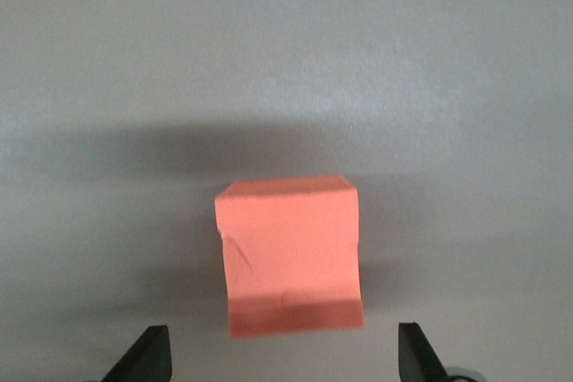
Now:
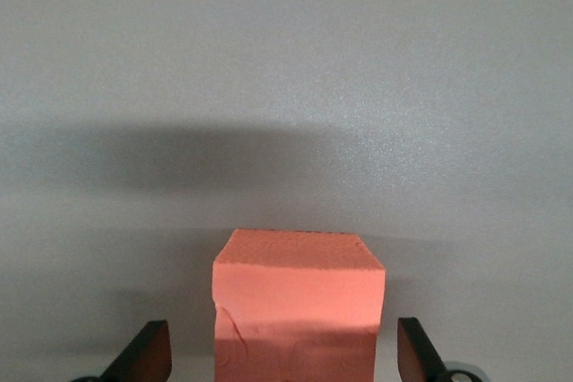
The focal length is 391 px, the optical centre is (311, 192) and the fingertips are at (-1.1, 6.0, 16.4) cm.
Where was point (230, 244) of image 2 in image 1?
[230, 190]
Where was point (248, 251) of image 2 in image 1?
[245, 192]
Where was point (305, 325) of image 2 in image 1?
[297, 243]
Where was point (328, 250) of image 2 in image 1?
[312, 185]
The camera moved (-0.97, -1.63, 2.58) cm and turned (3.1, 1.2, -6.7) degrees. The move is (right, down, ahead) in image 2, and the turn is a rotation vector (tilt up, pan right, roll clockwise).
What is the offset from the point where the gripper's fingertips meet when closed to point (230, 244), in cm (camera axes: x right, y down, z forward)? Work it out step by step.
Match in image 1: (230, 190)
Lens distortion: small
Corrected for the turn = (230, 190) rotated by (-3.1, -1.2, 6.7) degrees = (221, 201)
Shift in y = 201 − 244 = -43 px
Pixels from centre = 201 − 192 = 9 px
Depth = (focal length × move down − pixels from centre × move ahead) / shift = (391 × (-1.63) − 9 × 2.58) / (-43) = (-637.33 − 23.22) / (-43) = -660.55 / (-43) = 15.4 cm
Right of the camera = (x − centre x) × depth / focal length = (230 − 311) × 15.4 / 391 = -3.2 cm
Down from the camera = (y − centre y) × depth / focal length = (244 − 192) × 15.4 / 391 = 2.0 cm
Offset = (right, down, depth) − fingertips = (-3.2, 2.0, 15.4) − (-1.1, 6.0, 16.4) = (-2.1, -4.0, -1.0) cm
If I closed now, would that point be between the fingertips? no
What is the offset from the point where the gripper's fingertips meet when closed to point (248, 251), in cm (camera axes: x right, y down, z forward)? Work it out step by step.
Match in image 1: (245, 192)
Lens distortion: small
Corrected for the turn = (245, 192) rotated by (-3.1, -1.2, 6.7) degrees = (236, 205)
Shift in y = 205 − 251 = -46 px
Pixels from centre = 205 − 192 = 13 px
Depth = (focal length × move down − pixels from centre × move ahead) / shift = (391 × (-1.63) − 13 × 2.58) / (-46) = (-637.33 − 33.54) / (-46) = -670.87 / (-46) = 14.6 cm
Right of the camera = (x − centre x) × depth / focal length = (248 − 311) × 14.6 / 391 = -2.4 cm
Down from the camera = (y − centre y) × depth / focal length = (251 − 192) × 14.6 / 391 = 2.2 cm
Offset = (right, down, depth) − fingertips = (-2.4, 2.2, 14.6) − (-1.1, 6.0, 16.4) = (-1.3, -3.8, -1.8) cm
If I closed now, would that point be between the fingertips? no
